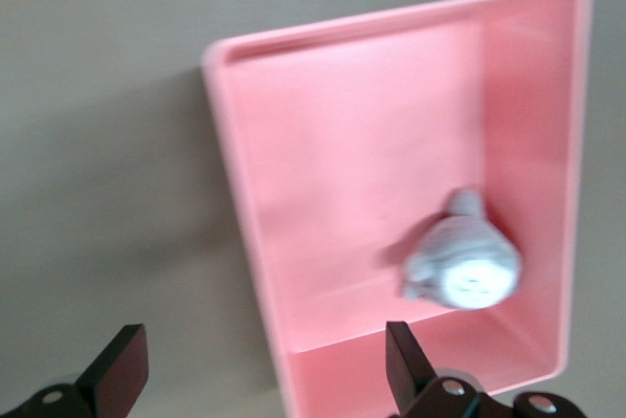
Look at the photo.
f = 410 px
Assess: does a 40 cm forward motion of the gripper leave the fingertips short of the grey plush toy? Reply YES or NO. NO
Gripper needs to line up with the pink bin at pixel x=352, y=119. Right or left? right
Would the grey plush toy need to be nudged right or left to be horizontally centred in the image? left
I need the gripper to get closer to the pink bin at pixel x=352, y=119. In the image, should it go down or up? up
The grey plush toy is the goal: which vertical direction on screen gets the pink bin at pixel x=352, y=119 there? down
